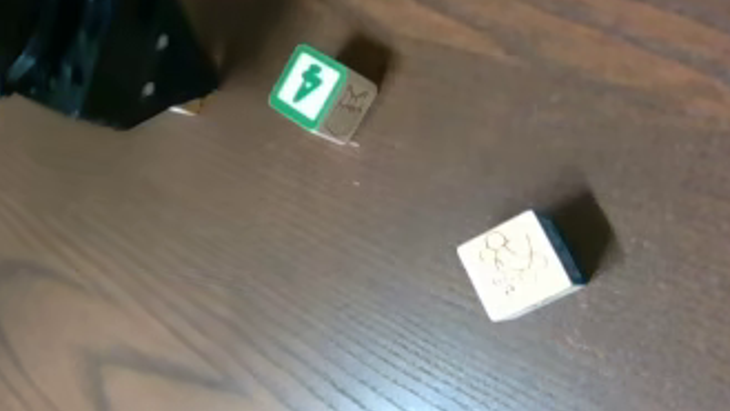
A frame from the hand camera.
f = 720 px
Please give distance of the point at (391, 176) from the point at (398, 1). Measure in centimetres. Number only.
7.8
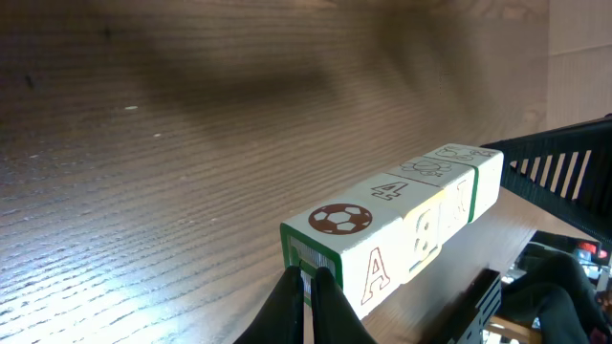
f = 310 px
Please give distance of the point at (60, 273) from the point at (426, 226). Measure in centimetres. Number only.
16.1
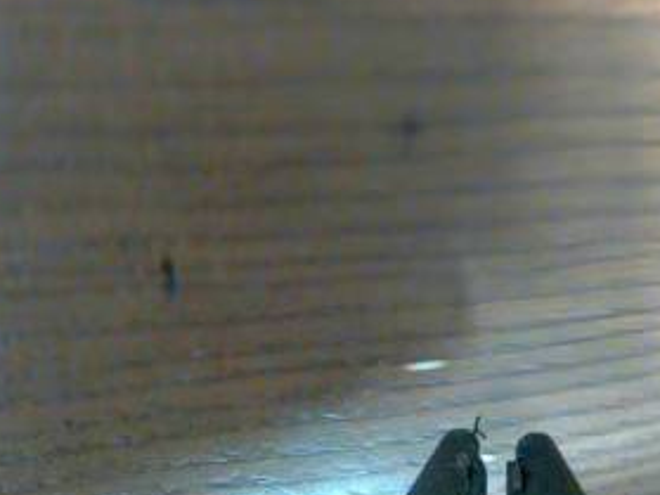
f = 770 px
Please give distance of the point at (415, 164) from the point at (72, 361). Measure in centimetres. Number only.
5.2
